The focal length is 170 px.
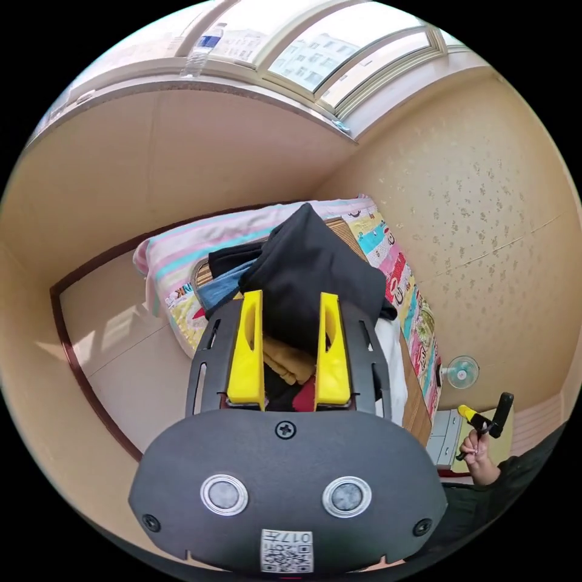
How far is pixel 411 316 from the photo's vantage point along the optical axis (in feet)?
3.476

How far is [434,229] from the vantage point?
110.5 centimetres

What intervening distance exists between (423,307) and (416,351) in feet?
1.772

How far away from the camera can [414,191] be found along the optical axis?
3.533ft

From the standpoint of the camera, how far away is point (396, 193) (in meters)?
1.189

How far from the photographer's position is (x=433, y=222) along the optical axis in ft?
3.573

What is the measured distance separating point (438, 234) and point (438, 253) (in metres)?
0.167

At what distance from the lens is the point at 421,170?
951 millimetres

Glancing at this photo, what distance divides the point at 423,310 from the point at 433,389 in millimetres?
738

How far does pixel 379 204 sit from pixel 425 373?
150.4 centimetres

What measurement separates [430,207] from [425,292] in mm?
789

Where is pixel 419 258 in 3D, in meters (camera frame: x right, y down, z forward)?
(1.144, -0.354, 1.284)

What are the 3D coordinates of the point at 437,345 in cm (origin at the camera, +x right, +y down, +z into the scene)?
(155.2, 51.9, 141.6)

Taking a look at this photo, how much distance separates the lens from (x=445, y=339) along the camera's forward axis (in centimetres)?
134.1

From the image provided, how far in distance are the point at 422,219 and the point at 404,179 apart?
15.53 inches

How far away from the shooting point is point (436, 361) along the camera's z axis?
4.299 feet

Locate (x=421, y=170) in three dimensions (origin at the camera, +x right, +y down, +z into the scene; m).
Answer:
(1.077, -1.077, 0.957)

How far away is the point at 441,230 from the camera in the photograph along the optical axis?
41.87 inches

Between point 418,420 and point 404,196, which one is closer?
point 418,420
